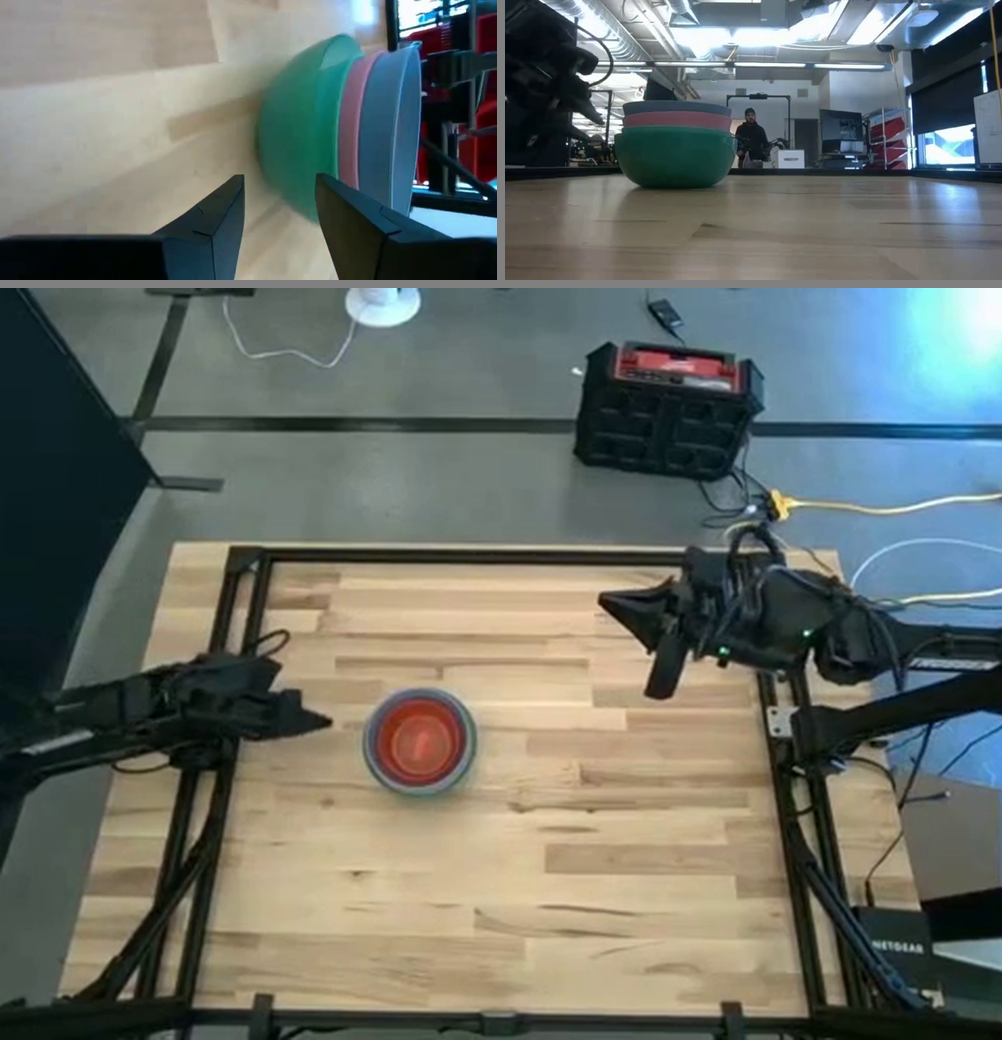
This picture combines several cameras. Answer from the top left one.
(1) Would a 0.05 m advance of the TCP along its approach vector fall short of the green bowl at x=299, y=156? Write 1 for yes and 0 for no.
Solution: 1
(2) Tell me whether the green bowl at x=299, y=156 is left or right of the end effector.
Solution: right
